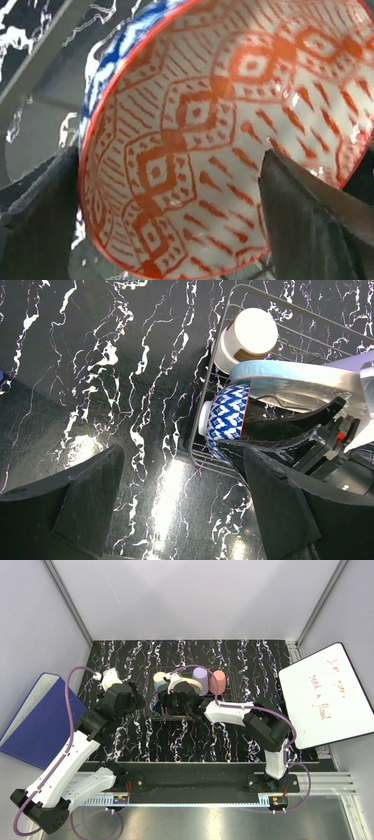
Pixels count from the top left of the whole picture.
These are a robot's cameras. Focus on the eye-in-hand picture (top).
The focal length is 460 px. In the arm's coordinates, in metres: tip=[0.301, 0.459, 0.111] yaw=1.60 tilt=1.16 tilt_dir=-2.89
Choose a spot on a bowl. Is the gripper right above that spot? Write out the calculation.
Bowl: at (229, 117)
Where the gripper would land: (191, 162)
Error right in the picture ≈ 0.010 m
Error up in the picture ≈ 0.017 m
Picture right, in the arm's axes = (cos(yaw), sin(yaw)) = (cos(1.60), sin(1.60)) = (-0.029, 1.000)
Picture up, in the arm's axes = (-sin(yaw), cos(yaw)) = (-1.000, -0.029)
Move = error right · picture right + error up · picture up = 0.010 · (-0.029, 1.000) + 0.017 · (-1.000, -0.029) = (-0.017, 0.010) m
Target = tip + move = (0.301, 0.459) + (-0.017, 0.010) = (0.284, 0.469) m
Distance to move = √((-0.017)² + 0.010²) = 0.01972 m
Lined up (within 0.02 m)? 0.01972 < 0.02, so yes
